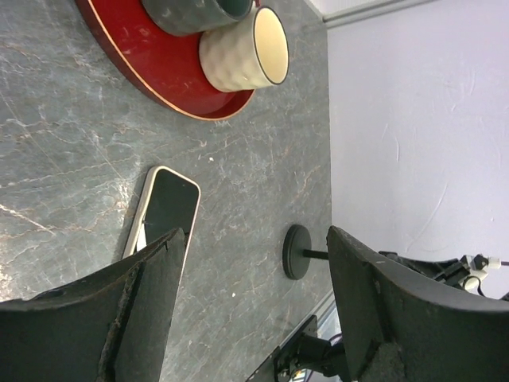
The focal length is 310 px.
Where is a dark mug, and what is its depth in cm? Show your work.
Position in the image: (180, 17)
Edges: (151, 18), (243, 18)
Apparent span = 243 - 151 = 92 px
Physical span: about 9.4 cm
Depth = focal length * physical span / apparent span = 310 * 9.4 / 92 = 31.7 cm
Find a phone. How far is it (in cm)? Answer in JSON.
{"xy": [170, 195], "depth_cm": 34.1}
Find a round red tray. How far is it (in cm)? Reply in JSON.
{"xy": [160, 61], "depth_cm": 33.4}
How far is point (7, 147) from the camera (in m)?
0.22
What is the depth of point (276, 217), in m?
0.58
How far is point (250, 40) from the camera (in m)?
0.34
